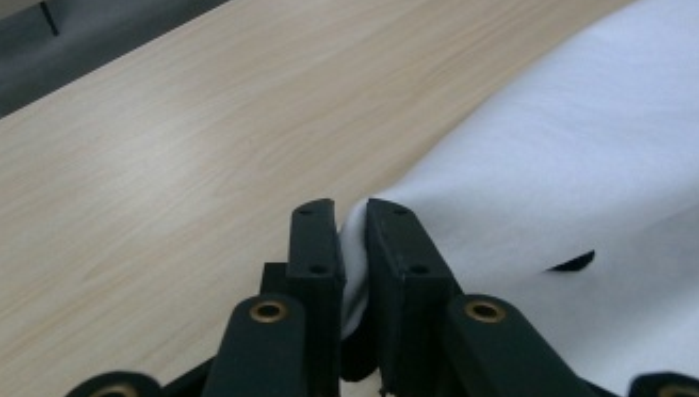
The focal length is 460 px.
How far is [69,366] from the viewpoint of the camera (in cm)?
18.1

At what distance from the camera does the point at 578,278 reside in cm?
18.1

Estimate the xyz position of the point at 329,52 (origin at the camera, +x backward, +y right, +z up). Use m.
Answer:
(-0.295, -0.013, 0.093)

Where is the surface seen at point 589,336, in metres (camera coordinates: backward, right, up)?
(-0.169, 0.084, -0.049)

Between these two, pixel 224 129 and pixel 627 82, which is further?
pixel 224 129

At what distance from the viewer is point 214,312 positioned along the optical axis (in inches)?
7.49

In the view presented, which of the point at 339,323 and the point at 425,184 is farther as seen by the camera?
the point at 425,184

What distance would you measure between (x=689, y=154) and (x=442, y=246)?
83 mm

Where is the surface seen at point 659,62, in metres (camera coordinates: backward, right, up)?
(-0.173, 0.109, 0.048)

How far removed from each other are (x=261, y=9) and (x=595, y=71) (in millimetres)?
247

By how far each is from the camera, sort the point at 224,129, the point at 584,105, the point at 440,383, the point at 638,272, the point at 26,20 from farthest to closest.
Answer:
the point at 26,20, the point at 224,129, the point at 638,272, the point at 584,105, the point at 440,383

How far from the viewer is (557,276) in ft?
0.598

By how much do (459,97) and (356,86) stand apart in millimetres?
58

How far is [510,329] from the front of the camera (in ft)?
0.221

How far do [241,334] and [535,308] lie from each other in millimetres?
141

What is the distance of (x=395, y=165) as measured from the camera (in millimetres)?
230

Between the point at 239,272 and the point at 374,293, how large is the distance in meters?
0.121

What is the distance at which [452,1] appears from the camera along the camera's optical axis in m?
0.314

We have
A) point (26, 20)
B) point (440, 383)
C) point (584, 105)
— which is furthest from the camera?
point (26, 20)

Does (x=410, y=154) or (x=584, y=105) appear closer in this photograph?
(x=584, y=105)

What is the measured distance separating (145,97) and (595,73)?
0.250 metres

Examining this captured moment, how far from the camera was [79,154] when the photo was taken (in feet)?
0.862

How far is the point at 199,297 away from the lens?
0.196 m
